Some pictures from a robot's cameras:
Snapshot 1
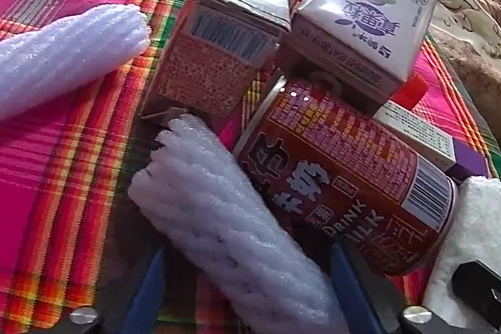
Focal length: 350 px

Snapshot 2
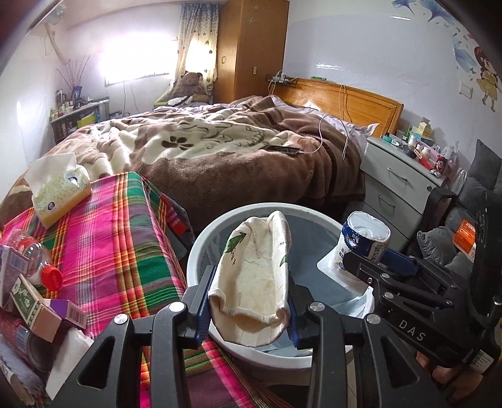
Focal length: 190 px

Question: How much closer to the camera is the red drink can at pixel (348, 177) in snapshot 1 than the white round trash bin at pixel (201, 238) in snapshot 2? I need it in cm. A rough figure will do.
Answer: 12

